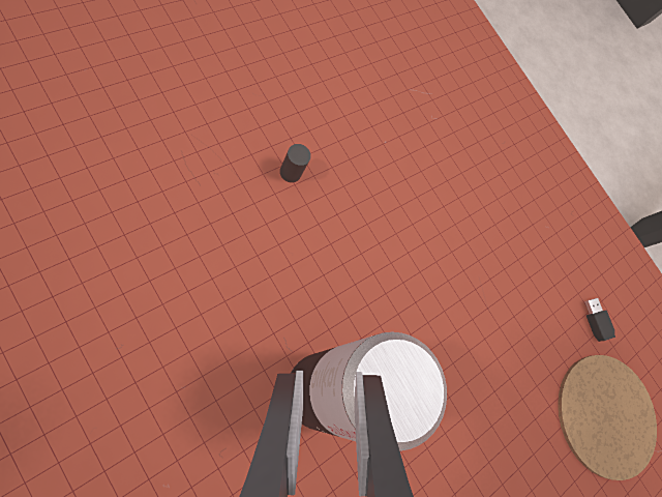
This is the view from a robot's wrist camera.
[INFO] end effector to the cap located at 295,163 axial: 25 centimetres
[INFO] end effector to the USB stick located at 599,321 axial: 27 centimetres
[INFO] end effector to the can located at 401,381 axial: 8 centimetres
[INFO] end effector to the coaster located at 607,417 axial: 22 centimetres
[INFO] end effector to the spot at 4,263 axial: 18 centimetres
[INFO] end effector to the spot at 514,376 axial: 22 centimetres
